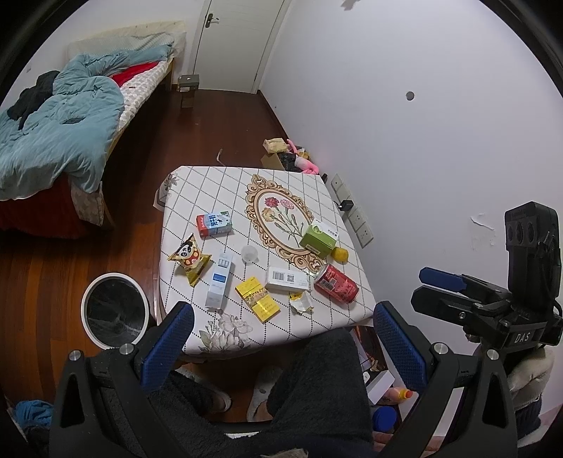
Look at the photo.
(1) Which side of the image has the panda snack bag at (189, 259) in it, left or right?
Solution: Left.
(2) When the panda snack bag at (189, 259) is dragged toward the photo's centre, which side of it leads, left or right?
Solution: Right.
